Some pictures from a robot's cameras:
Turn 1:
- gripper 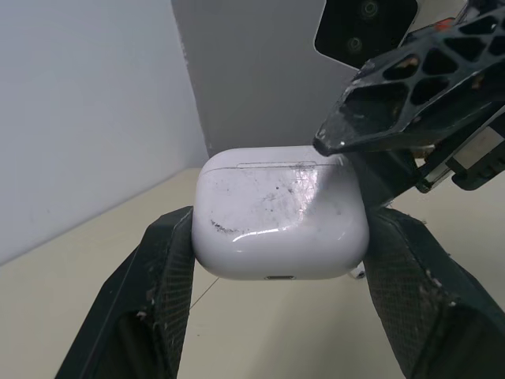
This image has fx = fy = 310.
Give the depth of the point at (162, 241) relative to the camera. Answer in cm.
7.3
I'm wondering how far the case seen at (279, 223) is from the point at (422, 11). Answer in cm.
11.1
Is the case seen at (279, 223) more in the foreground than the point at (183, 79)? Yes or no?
Yes.
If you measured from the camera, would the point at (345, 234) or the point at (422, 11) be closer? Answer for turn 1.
point at (345, 234)
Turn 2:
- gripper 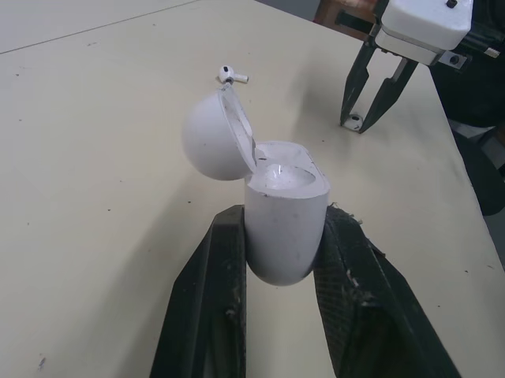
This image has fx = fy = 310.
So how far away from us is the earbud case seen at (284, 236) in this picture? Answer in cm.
7.1
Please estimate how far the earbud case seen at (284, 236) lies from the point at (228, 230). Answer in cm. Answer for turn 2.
1.3
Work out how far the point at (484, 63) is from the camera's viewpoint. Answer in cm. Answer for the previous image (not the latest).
7.0
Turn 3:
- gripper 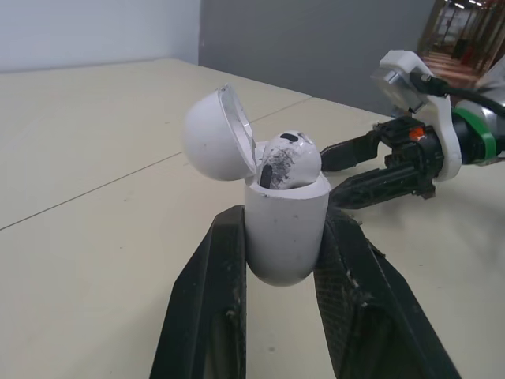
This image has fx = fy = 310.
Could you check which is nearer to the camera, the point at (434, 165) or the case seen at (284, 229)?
case seen at (284, 229)
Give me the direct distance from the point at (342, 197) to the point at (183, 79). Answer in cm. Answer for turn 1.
81.2
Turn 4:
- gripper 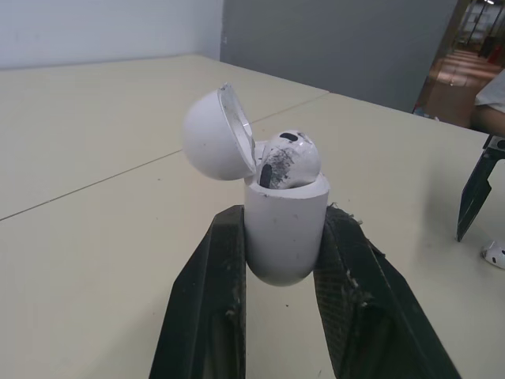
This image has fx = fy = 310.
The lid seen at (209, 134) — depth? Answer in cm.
6.7
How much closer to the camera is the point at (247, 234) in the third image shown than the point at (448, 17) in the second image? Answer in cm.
10.2
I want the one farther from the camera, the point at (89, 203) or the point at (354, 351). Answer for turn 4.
point at (89, 203)
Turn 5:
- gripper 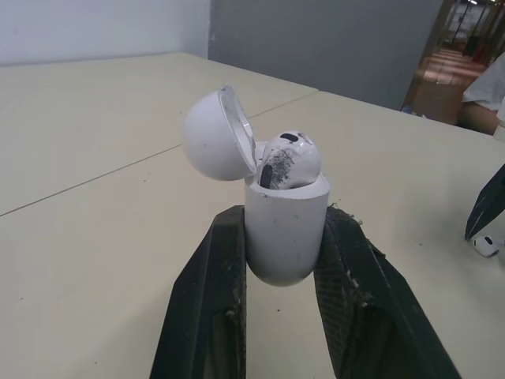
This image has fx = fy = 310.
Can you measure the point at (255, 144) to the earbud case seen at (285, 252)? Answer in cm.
2.7
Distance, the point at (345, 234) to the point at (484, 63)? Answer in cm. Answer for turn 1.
5.1
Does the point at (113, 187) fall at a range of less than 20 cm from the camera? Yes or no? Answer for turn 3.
No.
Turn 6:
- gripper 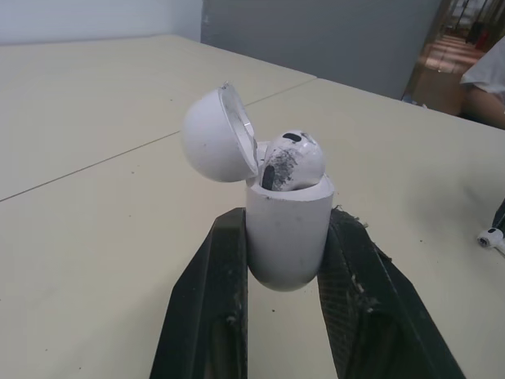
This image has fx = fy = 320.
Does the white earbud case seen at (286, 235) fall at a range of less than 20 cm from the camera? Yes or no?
Yes.
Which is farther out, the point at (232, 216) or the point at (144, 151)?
point at (144, 151)
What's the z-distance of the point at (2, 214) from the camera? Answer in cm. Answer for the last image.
20.8
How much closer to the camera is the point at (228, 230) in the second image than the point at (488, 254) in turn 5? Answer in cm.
16.7
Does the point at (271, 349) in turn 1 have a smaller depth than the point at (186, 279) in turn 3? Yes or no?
No.
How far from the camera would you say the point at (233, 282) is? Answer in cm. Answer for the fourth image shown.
6.2
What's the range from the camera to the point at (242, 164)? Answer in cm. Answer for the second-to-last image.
6.9
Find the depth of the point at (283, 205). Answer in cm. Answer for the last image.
6.9
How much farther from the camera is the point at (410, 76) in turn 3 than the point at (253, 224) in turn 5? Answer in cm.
14.7
